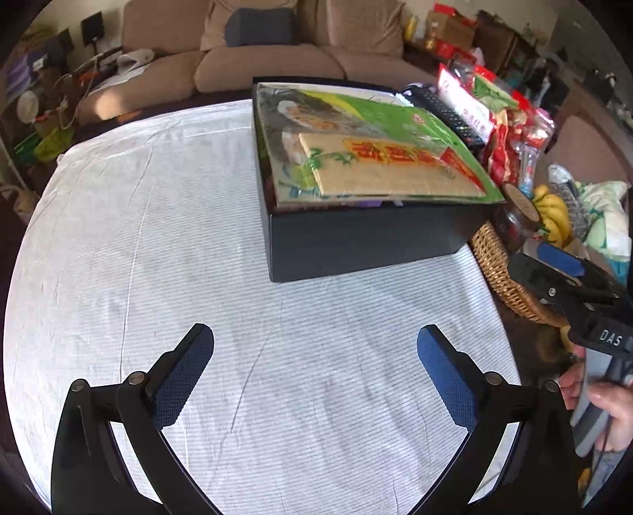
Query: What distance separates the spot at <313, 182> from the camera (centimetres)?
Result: 18.2
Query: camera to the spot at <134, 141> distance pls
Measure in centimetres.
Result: 38.3
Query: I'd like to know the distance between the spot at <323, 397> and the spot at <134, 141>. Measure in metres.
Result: 0.587
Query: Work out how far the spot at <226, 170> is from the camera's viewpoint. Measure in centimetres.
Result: 36.6
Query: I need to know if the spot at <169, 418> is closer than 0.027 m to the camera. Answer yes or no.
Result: no
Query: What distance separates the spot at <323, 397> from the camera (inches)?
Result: 8.7
